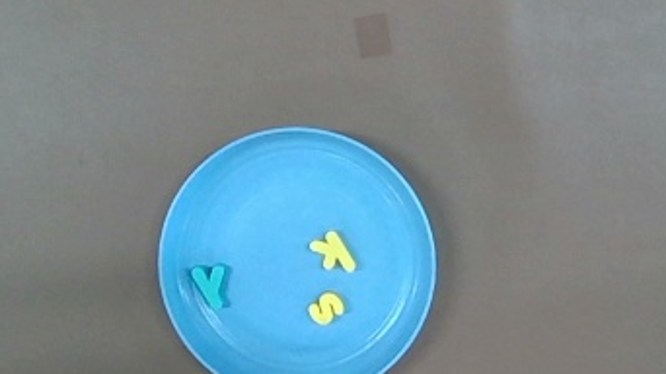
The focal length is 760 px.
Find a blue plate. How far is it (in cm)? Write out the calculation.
Pixel: (256, 318)
Opposite edges: (158, 264), (435, 264)
Size in the image = 435 - 158 = 277 px
Actual size ≈ 19.8 cm
Depth = focal length * actual size / size in the image = 760 * 19.8 / 277 = 54.3 cm
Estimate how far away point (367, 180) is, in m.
0.549
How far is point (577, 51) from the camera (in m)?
0.553
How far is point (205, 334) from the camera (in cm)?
55.3
